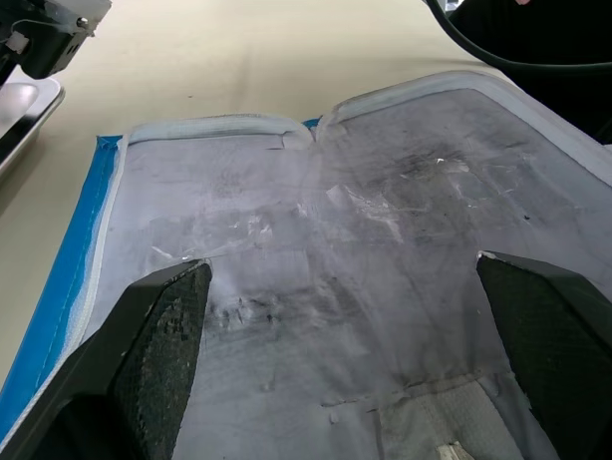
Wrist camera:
Q1. What's the camera's distance to the spot at <150, 350> (centimetres)? A rough figure will do.
A1. About 6 cm.

Q2. Roughly how far is the spot at <460, 220> from the spot at <36, 384> in the actual scene (centimetres)? A rough figure will do.
A2. About 12 cm.

Q3. What's the z-distance of the spot at <301, 367> from the camera (centimetres)? A rough figure will do.
A3. About 9 cm.

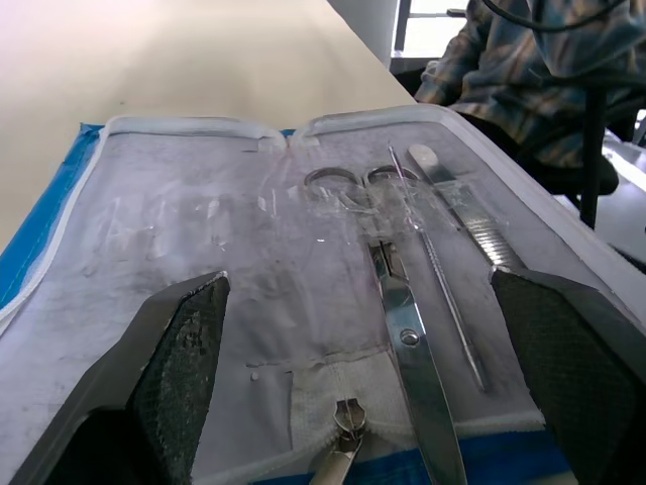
Q4. What's the camera's distance to the spot at <154, 320> (centimetres)? A rough figure will do.
A4. About 7 cm.

Q5. Roughly how far is the spot at <485, 355> from the spot at <182, 267> in the actual scene (centimetres)? A rough figure will do.
A5. About 9 cm.

Q6. What's the z-distance of the spot at <258, 143> from the camera (centimetres)? A rough figure will do.
A6. About 18 cm.

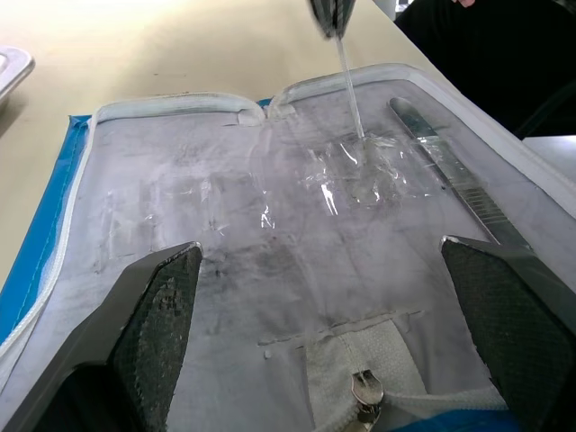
Q7. What's the camera's distance to the spot at <366, 359> (centimetres)? A rough figure will do.
A7. About 8 cm.

Q8. Roughly how far is the spot at <366, 359> from the spot at <17, 130> in the actual scene (centimetres)? A rough figure will do.
A8. About 22 cm.

Q9. What's the z-distance of the spot at <17, 130> from the camera (centimetres)? A rough figure will do.
A9. About 19 cm.

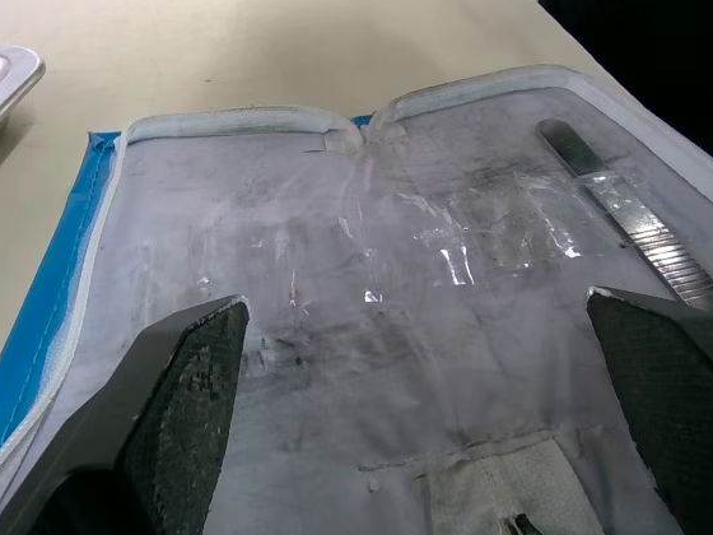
Q10. What's the camera's distance to the spot at <531, 116> (centimetres)? A rough figure will do.
A10. About 16 cm.

Q11. Roughly how far is the spot at <171, 326> from the spot at <307, 363> in the actual scene (centimetres)? A rough figure will do.
A11. About 3 cm.

Q12. What's the z-distance of the spot at <307, 363> from the camera (centimetres)? A rough figure will do.
A12. About 11 cm.

